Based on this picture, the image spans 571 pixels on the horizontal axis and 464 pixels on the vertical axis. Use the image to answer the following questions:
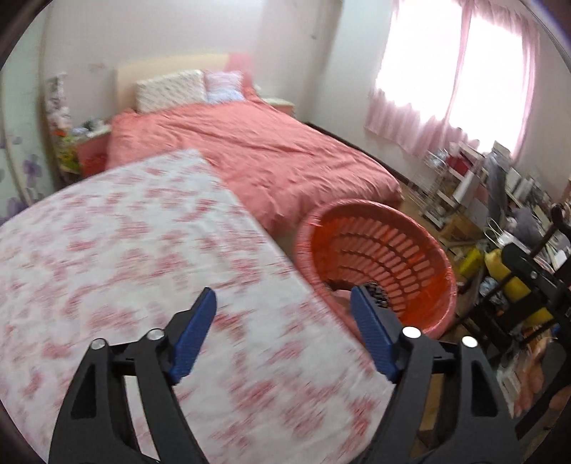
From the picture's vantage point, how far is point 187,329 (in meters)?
0.074

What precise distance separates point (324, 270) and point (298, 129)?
1.326 meters

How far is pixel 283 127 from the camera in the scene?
1.481 meters

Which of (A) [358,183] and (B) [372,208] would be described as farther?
(A) [358,183]

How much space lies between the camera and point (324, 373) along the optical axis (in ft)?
0.570

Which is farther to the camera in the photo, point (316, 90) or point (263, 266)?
point (316, 90)

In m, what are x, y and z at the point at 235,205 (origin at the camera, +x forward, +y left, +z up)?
(0.329, 0.076, 0.043)

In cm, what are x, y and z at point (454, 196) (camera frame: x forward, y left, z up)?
(143.7, -143.5, 31.3)

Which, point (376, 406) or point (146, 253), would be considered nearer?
point (376, 406)

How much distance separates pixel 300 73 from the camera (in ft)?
8.089

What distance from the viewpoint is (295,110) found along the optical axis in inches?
112.40

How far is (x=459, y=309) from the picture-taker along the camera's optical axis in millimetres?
896

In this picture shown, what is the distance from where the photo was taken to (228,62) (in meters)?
1.818

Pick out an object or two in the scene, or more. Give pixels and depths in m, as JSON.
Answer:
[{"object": "desk", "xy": [125, 232], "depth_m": 0.252}]

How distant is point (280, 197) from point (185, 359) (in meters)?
0.754

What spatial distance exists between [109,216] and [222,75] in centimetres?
230.0

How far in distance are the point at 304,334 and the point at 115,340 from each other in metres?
0.195

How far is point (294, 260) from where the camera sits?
0.291 metres
